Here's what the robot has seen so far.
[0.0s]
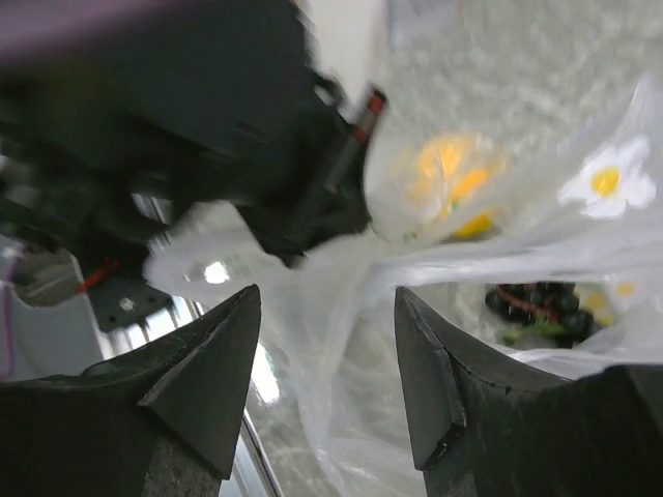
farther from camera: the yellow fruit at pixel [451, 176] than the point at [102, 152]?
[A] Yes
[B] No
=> A
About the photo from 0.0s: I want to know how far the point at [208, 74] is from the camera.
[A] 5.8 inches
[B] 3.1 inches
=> B
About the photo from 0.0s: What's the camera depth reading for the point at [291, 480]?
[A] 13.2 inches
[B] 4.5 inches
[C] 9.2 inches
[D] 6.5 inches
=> A
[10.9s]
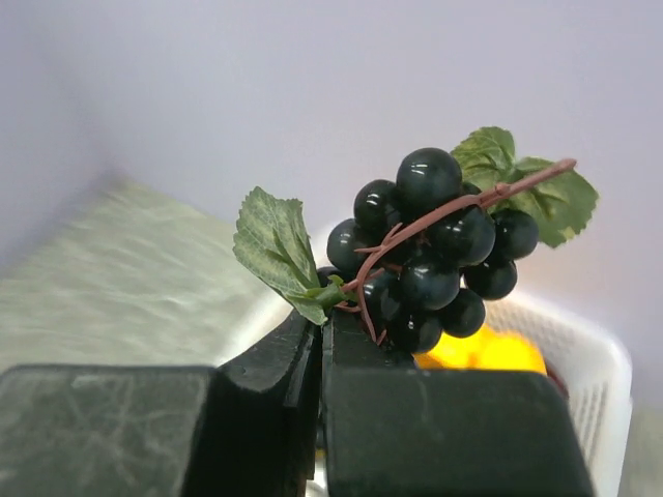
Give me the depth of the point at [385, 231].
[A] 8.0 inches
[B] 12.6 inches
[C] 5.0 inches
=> C
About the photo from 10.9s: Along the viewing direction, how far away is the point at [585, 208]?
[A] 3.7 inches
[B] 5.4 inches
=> B
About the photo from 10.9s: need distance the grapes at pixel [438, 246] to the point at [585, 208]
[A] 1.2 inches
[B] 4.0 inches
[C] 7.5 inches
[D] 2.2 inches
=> D
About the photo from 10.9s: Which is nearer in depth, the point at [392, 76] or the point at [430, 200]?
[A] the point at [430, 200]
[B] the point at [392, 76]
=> A
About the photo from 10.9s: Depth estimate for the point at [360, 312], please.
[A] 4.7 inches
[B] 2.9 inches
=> A
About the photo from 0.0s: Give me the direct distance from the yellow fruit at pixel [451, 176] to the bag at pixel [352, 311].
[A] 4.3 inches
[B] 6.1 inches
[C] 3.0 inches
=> B
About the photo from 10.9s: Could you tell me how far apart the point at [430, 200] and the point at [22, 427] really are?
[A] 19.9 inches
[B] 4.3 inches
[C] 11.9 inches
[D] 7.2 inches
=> B
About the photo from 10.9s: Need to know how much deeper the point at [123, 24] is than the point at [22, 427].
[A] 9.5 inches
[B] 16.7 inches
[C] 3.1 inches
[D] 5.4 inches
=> B
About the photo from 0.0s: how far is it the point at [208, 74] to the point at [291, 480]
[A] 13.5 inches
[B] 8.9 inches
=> A
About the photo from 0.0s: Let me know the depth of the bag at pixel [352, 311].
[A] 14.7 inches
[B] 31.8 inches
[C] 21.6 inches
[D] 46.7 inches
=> A
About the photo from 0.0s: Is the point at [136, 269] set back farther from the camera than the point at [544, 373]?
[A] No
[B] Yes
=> B
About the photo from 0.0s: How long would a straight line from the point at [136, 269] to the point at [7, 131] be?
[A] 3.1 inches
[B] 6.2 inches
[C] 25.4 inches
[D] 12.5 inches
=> D
